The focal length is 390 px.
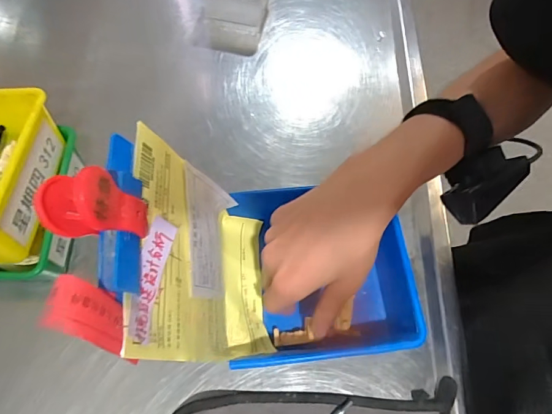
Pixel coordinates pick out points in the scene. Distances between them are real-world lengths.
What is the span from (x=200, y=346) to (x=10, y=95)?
28.3 centimetres

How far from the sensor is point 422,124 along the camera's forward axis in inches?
11.83

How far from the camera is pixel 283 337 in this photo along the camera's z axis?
0.376m

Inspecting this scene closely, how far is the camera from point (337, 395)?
14.39 inches

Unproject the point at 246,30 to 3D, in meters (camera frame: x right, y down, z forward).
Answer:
(-0.041, -0.245, 0.546)

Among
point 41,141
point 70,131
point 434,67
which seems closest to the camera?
point 41,141

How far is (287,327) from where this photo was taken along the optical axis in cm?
38.6

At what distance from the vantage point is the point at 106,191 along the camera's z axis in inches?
7.81

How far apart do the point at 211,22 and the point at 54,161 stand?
11.72 inches

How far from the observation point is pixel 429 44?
75.26 inches

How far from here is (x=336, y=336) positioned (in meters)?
0.374

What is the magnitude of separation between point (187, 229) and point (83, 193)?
10.7 centimetres

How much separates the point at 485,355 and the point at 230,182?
0.310 m

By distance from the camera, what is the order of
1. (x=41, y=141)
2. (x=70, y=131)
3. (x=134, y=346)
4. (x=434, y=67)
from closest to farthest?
(x=134, y=346) < (x=41, y=141) < (x=70, y=131) < (x=434, y=67)

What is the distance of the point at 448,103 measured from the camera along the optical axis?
0.301 m

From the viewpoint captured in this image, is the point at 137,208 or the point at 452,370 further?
the point at 452,370

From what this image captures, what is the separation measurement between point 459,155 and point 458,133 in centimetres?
1.7

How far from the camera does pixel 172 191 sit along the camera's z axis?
0.921 ft

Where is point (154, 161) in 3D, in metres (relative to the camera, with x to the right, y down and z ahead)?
(-0.082, -0.030, 0.267)

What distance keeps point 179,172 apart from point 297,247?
0.104 m

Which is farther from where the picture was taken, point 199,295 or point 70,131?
point 70,131

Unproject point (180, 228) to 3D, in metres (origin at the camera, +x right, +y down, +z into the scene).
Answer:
(-0.068, 0.016, 0.281)
